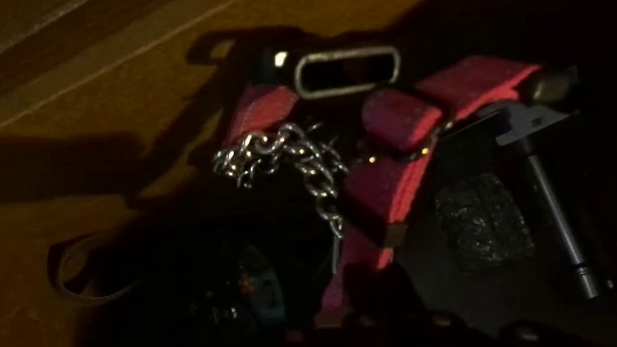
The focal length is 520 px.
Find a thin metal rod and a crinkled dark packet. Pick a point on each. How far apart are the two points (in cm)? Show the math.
Thin metal rod: at (560, 213), depth ≈ 40.7 cm
Crinkled dark packet: at (481, 223), depth ≈ 44.0 cm
Gap in the image plane ≈ 4.9 cm
Depth gap = 44.0 - 40.7 = 3.3 cm
Total distance = √(gap in the image plane² + depth gap²) = √(4.9² + 3.3²) = 5.9 cm
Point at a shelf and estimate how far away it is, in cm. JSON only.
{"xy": [157, 70], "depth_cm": 18.5}
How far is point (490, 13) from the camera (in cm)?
21.3
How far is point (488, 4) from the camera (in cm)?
20.6
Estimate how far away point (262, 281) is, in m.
0.36
